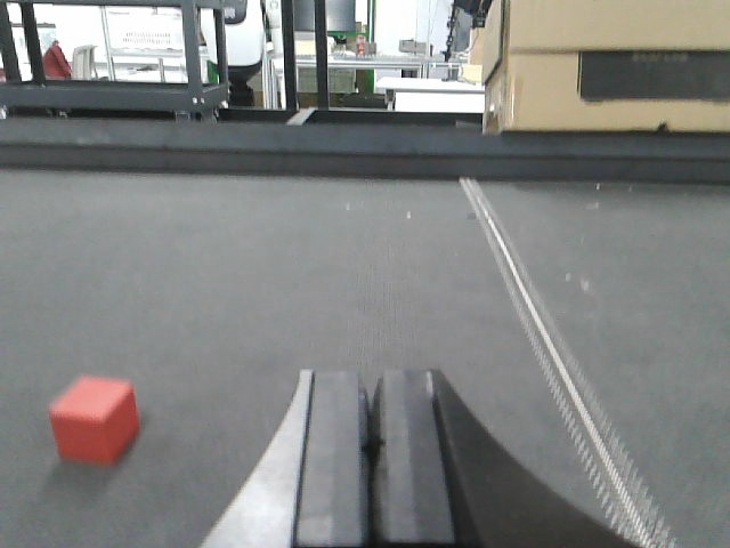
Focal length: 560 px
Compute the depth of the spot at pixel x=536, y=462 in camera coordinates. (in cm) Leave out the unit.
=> 34.6
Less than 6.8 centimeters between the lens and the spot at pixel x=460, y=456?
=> No
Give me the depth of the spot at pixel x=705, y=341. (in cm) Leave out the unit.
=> 47.7
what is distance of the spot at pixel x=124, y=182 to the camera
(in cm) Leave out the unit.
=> 92.0
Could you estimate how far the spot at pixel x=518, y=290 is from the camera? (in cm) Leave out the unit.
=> 56.5
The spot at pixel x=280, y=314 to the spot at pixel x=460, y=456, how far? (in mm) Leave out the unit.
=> 438
